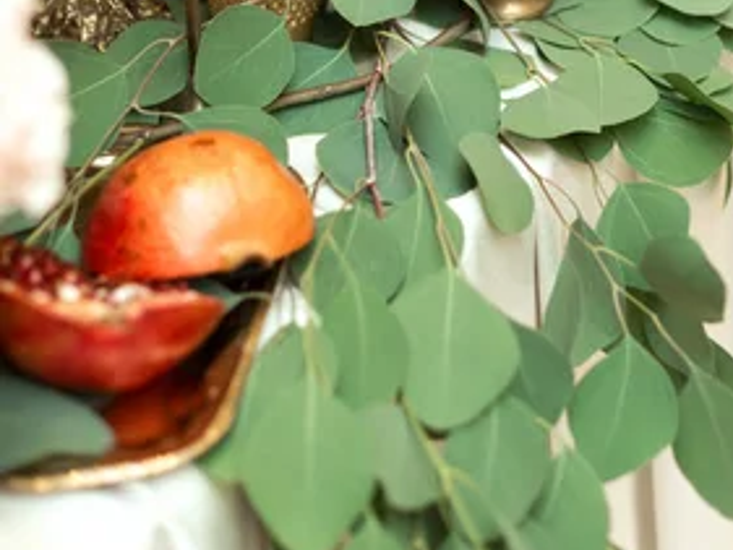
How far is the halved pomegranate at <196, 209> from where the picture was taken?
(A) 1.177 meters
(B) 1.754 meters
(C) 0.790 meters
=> A
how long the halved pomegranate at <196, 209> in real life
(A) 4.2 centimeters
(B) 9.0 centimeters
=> B
